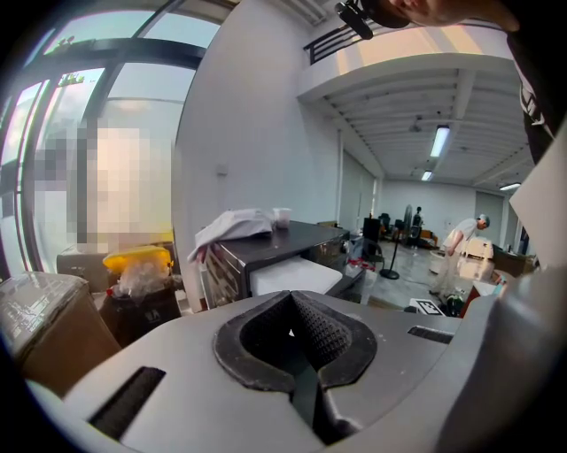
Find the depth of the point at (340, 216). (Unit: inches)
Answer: 113.2 inches.
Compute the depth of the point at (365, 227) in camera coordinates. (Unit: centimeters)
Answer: 306.1 centimeters.
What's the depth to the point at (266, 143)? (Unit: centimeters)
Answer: 120.7 centimeters.
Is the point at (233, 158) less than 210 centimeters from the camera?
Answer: Yes.
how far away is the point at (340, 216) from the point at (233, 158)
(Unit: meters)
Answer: 2.507 meters.
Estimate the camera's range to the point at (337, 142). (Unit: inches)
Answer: 84.1 inches.
